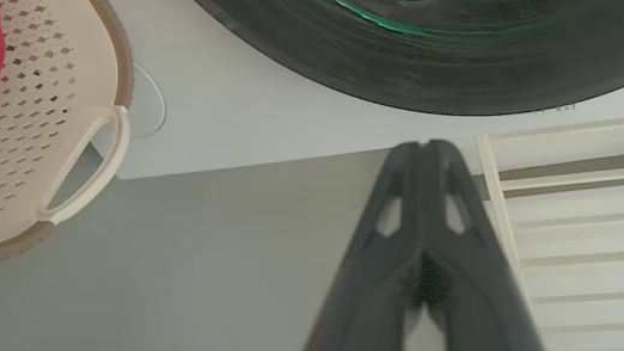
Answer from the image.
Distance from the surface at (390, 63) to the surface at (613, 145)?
1368 mm

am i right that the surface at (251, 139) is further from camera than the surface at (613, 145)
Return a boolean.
false

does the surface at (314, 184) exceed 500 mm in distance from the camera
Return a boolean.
true

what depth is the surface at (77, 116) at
487 mm

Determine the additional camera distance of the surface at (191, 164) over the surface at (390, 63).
190 mm

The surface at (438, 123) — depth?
481 mm

